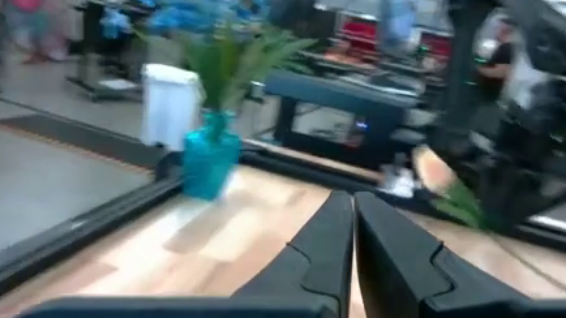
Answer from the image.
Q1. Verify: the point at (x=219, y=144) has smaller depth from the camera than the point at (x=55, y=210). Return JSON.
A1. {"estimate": true}

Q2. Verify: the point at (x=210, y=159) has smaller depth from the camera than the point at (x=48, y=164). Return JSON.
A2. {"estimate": true}

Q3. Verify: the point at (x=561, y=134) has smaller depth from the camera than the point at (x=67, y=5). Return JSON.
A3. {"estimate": true}

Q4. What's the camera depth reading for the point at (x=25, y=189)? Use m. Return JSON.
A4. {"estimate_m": 2.40}

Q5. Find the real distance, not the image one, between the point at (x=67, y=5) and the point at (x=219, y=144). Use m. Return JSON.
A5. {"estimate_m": 5.30}

